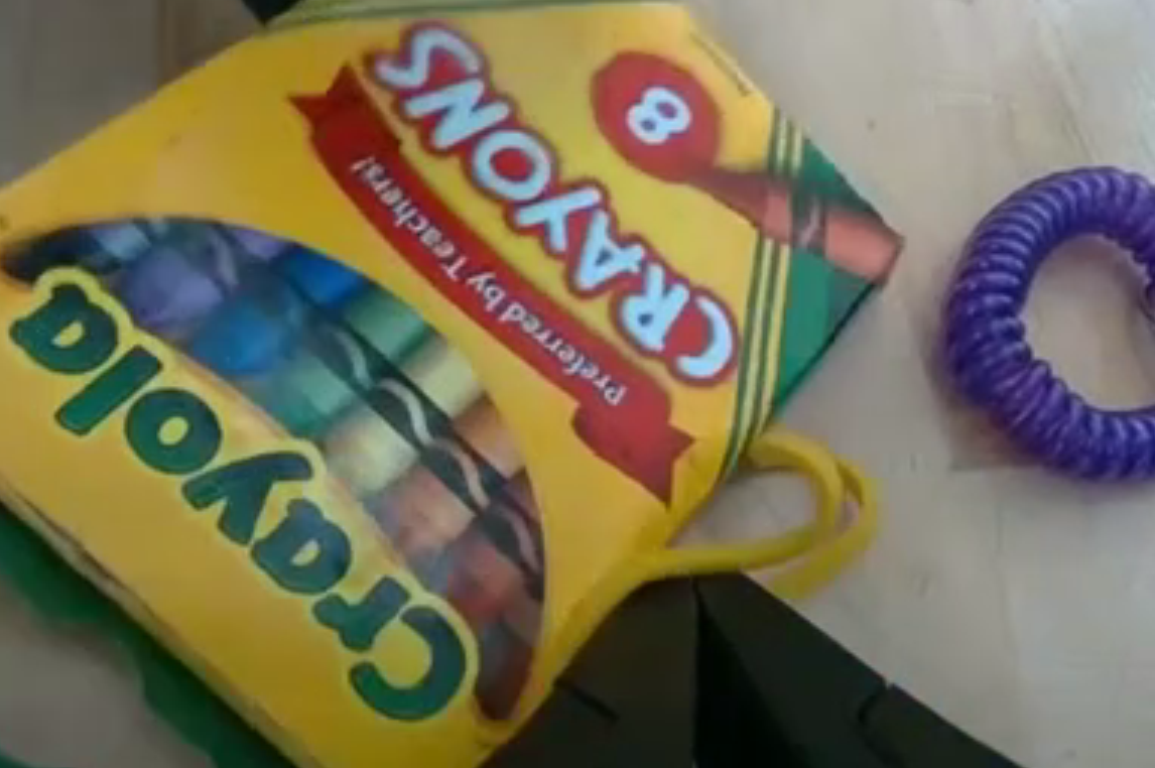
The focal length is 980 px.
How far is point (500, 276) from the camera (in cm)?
9.7
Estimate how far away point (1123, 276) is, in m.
0.135
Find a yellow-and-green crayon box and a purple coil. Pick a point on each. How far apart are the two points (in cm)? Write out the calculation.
Yellow-and-green crayon box: pixel (361, 343), depth: about 9.1 cm
Purple coil: pixel (1108, 445), depth: about 11.7 cm
Offset across the image: about 8.4 cm
Depth offset = 11.7 - 9.1 = 2.6 cm
Total distance = sqrt(offset across the image^2 + depth offset^2) = sqrt(8.4^2 + 2.6^2) = 8.8 cm
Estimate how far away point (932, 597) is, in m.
0.108
